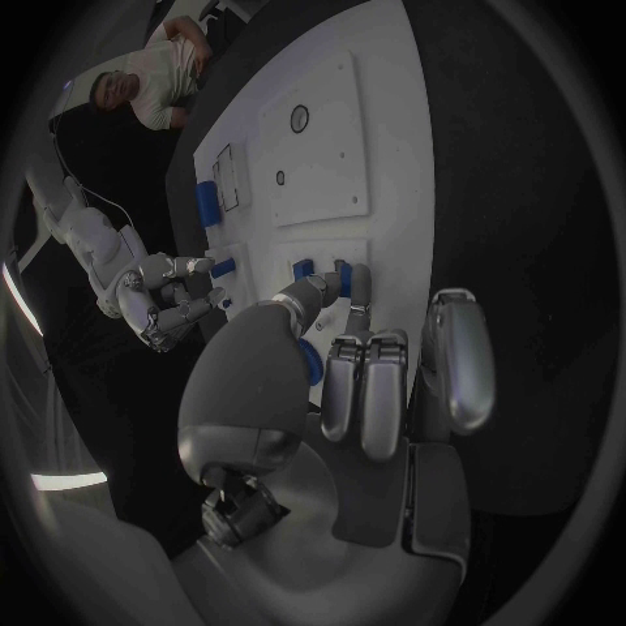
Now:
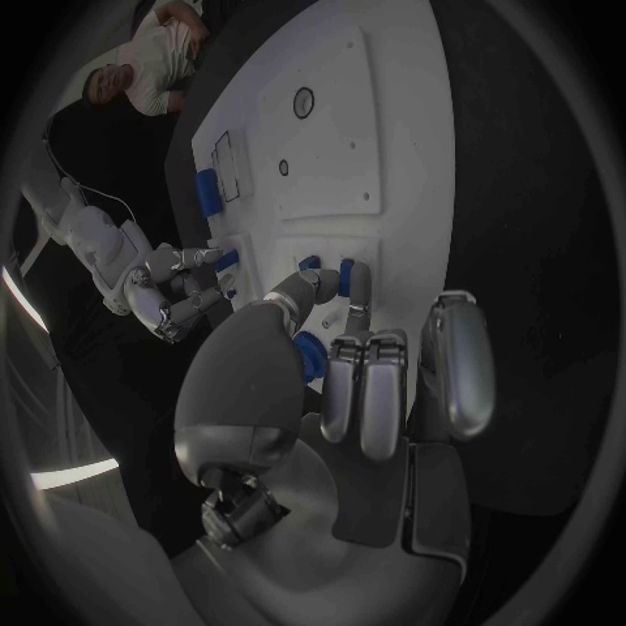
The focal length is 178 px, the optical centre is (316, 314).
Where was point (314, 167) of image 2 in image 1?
[308, 176]
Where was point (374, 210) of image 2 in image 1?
[363, 212]
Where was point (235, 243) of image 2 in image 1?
[232, 251]
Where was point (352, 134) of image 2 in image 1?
[342, 145]
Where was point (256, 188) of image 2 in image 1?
[254, 198]
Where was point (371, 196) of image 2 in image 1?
[359, 199]
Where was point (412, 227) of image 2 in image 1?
[398, 226]
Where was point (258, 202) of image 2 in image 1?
[256, 212]
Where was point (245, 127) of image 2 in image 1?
[246, 141]
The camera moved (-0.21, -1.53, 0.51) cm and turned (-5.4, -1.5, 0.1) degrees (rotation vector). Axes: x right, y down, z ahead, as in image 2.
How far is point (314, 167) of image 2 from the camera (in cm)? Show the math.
Match in image 1: (308, 176)
Lens distortion: too large to triangulate
Depth by eye ≈ 12.1 cm
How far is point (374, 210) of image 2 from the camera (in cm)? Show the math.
Match in image 1: (363, 212)
Lens distortion: too large to triangulate
Depth by eye ≈ 11.0 cm
